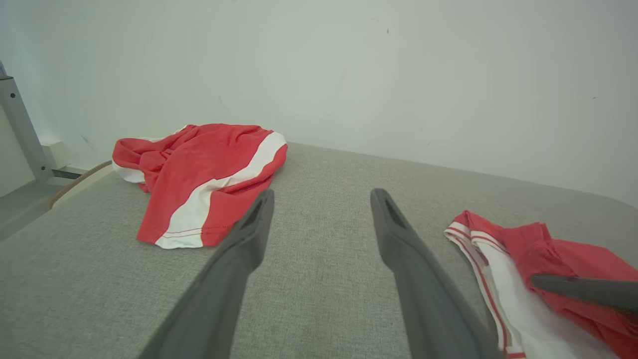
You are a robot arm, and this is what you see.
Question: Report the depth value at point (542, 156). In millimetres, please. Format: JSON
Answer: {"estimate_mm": 656}

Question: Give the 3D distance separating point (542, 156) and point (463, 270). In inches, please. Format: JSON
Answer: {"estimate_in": 25.8}

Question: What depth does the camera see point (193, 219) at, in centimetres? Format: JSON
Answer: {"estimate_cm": 24.0}

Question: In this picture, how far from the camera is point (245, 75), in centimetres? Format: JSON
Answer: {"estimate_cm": 62.1}

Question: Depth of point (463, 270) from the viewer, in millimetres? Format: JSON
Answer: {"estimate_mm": 247}

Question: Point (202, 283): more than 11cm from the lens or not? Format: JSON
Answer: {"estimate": false}

